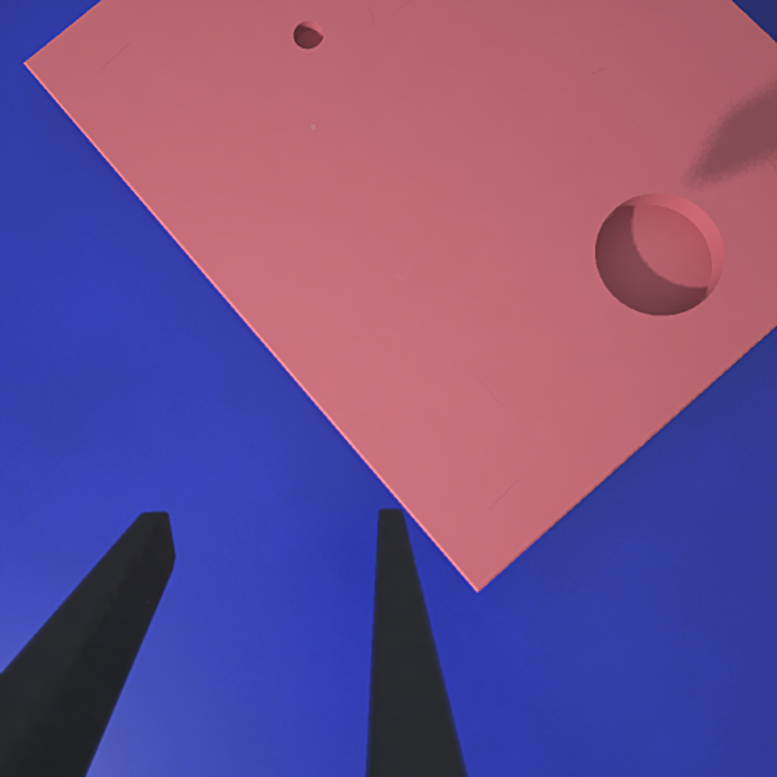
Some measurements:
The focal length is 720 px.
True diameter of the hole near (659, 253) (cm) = 2.8
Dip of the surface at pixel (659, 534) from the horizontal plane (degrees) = 0
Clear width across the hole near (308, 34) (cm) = 0.7
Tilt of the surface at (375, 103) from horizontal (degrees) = 0
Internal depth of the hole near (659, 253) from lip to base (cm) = 0.7
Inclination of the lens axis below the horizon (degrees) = 82
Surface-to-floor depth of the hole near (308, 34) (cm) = 0.4
